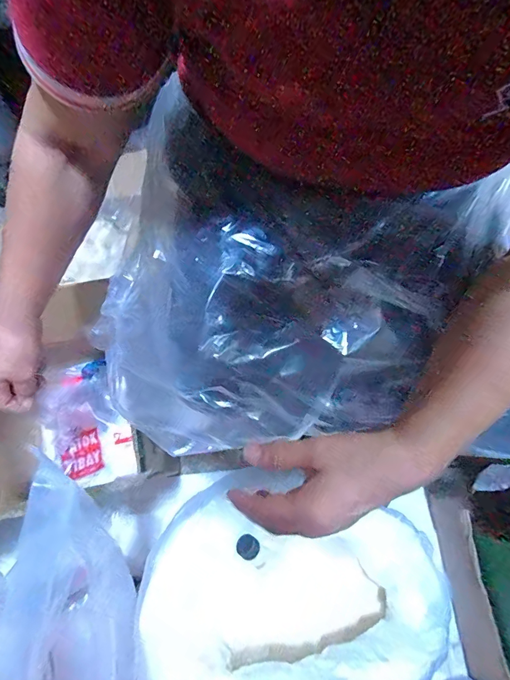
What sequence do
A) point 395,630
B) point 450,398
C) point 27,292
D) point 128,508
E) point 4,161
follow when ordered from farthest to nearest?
1. point 4,161
2. point 128,508
3. point 395,630
4. point 27,292
5. point 450,398

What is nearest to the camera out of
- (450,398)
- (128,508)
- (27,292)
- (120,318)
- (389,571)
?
(450,398)

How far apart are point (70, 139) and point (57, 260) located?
0.121 m

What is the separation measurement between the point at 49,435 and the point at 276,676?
1.641 feet

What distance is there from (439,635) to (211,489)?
33.6cm

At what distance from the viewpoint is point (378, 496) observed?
284 mm

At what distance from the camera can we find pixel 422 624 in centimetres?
50.1

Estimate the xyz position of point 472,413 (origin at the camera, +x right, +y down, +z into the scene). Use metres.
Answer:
(0.161, 0.054, 0.286)

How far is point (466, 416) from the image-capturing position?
0.286 meters

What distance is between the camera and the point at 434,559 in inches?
22.26

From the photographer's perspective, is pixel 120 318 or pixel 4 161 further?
pixel 4 161

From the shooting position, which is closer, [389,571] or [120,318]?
[120,318]

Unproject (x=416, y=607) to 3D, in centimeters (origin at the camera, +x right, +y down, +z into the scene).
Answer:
(21.9, 36.2, 52.3)

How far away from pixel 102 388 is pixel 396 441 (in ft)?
1.921

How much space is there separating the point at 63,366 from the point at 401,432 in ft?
2.084

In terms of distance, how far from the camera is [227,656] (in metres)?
0.583

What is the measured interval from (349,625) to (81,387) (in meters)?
0.601

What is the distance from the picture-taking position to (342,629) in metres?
0.594

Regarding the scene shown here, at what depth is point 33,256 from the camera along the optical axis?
0.385 meters

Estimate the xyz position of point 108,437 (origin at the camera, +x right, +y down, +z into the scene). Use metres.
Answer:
(-0.264, 0.175, 0.697)

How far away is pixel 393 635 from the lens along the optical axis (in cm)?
50.9

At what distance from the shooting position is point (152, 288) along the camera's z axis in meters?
0.445

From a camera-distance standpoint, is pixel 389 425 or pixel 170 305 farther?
pixel 170 305
